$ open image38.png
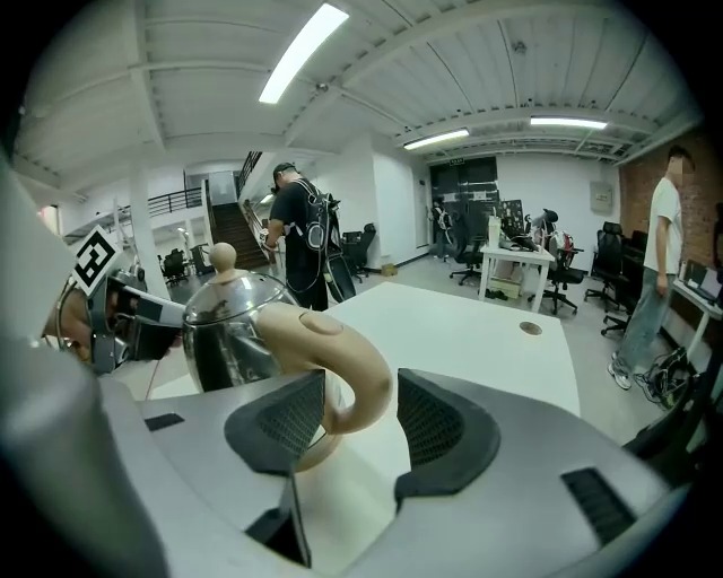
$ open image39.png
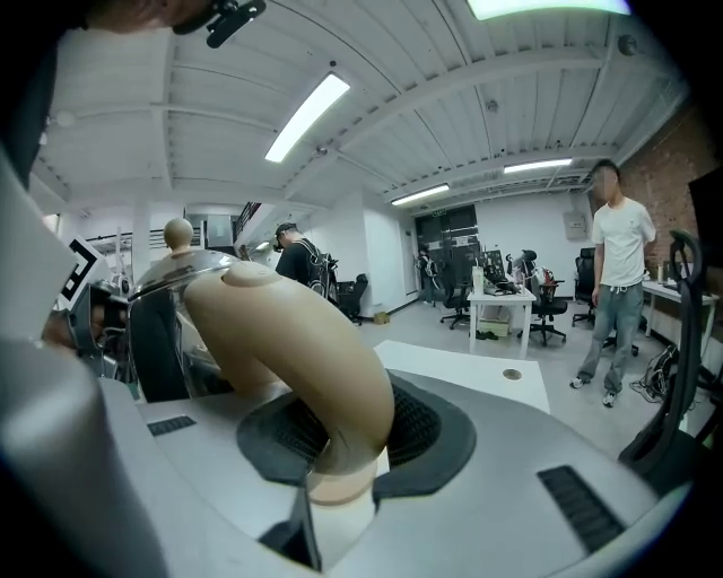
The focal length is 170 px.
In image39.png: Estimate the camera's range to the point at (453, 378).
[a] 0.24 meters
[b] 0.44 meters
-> [b] 0.44 meters
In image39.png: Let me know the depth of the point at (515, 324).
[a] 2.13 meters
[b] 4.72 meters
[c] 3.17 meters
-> [a] 2.13 meters
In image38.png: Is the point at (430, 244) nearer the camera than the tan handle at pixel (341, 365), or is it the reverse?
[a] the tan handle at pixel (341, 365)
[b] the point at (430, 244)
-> [a] the tan handle at pixel (341, 365)
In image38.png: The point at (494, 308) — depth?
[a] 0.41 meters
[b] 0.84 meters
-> [a] 0.41 meters
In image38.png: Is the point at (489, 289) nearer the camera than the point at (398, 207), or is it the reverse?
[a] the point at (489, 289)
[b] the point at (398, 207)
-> [a] the point at (489, 289)
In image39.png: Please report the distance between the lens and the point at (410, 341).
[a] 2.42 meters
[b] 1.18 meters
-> [a] 2.42 meters
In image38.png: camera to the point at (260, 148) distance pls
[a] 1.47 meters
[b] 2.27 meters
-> [b] 2.27 meters
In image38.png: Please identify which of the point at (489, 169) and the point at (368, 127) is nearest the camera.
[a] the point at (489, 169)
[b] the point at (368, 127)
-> [b] the point at (368, 127)
